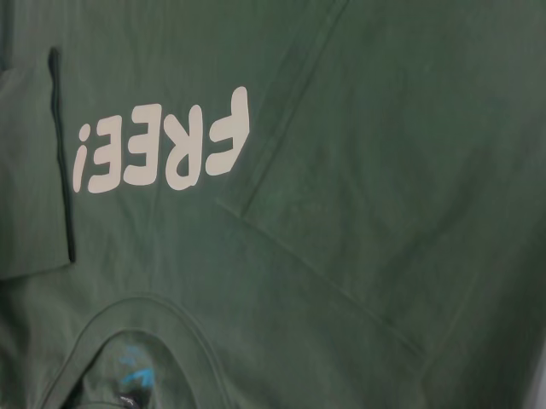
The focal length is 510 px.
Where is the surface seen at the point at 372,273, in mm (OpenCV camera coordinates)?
(41, 29, 226)

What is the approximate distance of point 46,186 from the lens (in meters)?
0.417

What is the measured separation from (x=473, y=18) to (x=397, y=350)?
13.9 cm

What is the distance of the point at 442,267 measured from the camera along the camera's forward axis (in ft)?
0.678

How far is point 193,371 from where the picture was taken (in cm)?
28.7

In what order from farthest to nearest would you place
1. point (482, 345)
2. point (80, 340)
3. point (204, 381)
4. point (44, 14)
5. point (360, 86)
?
1. point (44, 14)
2. point (80, 340)
3. point (204, 381)
4. point (360, 86)
5. point (482, 345)

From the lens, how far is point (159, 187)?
32.7cm

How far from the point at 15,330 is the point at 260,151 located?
276mm

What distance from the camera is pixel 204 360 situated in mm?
283

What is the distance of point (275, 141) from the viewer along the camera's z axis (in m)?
0.270

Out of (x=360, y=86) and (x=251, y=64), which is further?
(x=251, y=64)

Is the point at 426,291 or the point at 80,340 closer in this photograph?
the point at 426,291

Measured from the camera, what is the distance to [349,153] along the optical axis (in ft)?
0.788

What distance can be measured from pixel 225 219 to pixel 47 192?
0.202 m

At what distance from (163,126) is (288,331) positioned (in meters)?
0.159

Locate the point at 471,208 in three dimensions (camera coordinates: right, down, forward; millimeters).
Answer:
(75, 1, 202)

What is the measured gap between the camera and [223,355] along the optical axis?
0.901 ft

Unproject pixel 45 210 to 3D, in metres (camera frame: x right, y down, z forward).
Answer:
(-0.184, 0.003, 0.413)

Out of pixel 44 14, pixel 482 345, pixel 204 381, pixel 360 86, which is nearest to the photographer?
pixel 482 345

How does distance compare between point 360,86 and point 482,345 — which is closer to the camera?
point 482,345

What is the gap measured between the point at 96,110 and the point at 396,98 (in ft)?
0.798

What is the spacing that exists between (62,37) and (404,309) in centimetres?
36.3

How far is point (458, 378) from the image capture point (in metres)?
0.198
